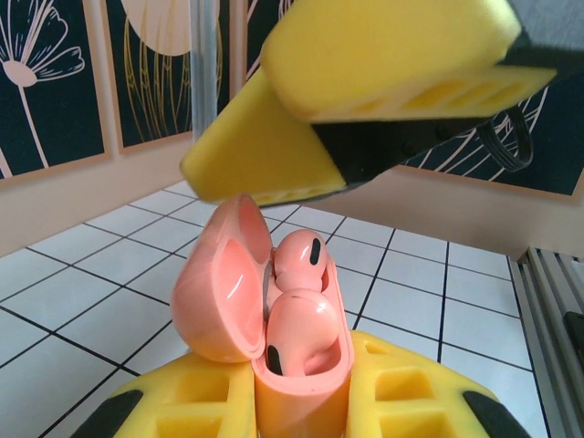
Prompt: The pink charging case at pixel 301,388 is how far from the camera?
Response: About 66 millimeters

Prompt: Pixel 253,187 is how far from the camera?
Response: About 116 millimeters

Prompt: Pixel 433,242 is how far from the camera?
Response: About 670 millimeters

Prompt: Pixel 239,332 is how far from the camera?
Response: About 67 millimeters

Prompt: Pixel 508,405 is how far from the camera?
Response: About 357 millimeters

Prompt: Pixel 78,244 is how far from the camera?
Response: About 570 millimeters

